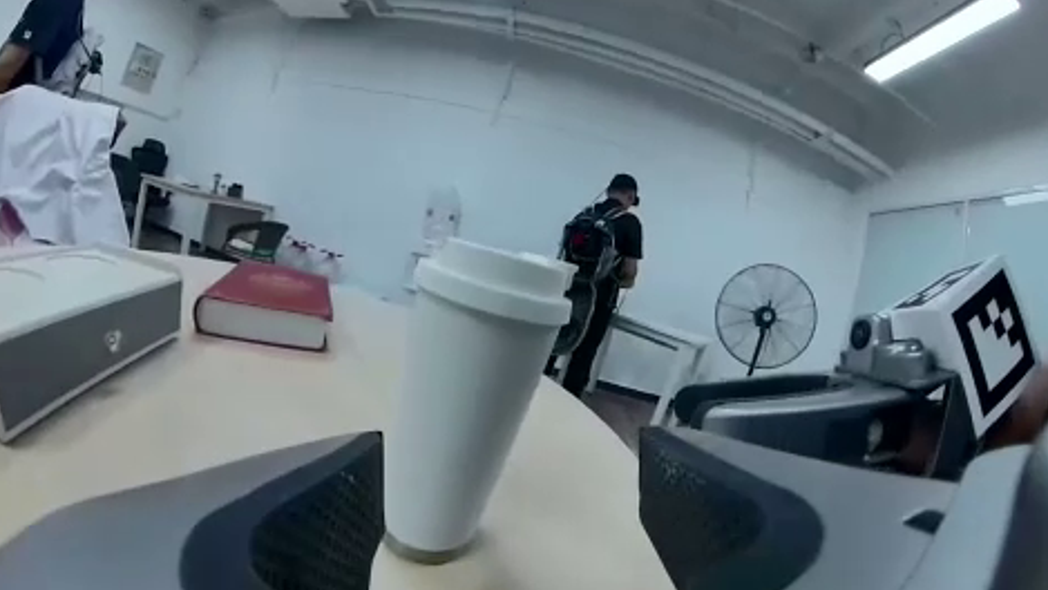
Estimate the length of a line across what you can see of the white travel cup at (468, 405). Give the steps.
Physical size: about 7.1 cm
Edges: (400, 394), (524, 414)
Apparent size = sqrt((524 - 400)^2 + (414 - 394)^2) = 126 px
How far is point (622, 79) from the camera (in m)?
2.89
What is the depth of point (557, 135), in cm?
291.7
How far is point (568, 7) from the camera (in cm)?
270.3
